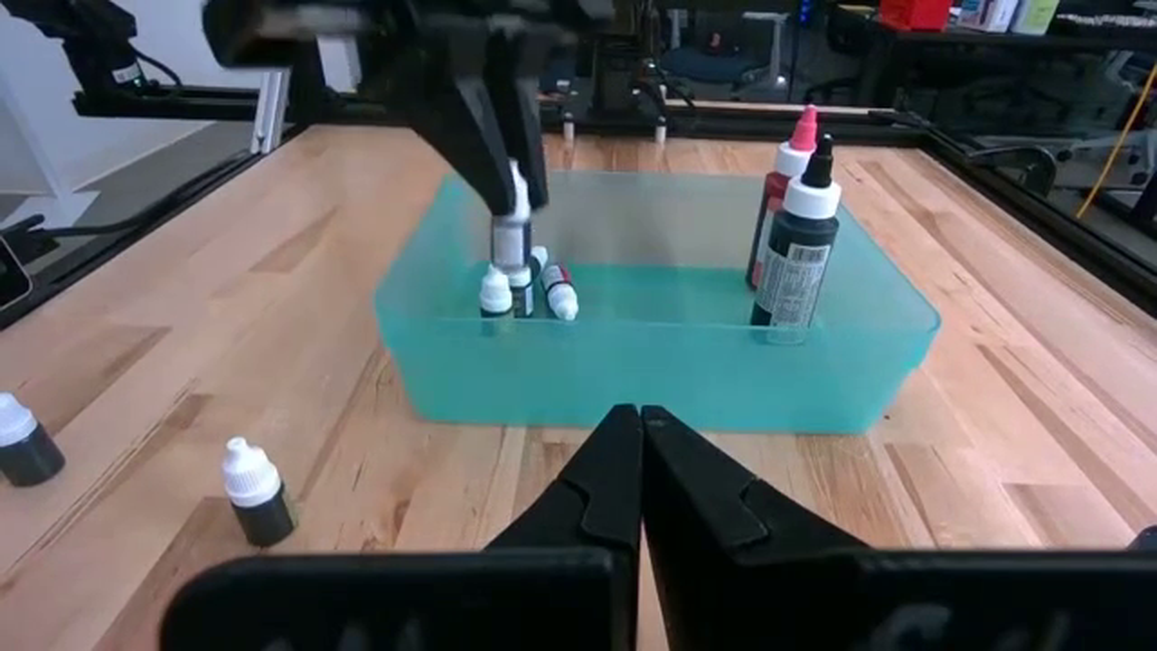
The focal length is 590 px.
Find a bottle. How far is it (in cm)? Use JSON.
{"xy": [792, 154], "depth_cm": 34.8}
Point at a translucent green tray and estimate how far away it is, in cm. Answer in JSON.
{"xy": [648, 232], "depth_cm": 41.0}
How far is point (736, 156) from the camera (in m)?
0.66
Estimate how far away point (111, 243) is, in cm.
42.9
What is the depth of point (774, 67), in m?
3.04
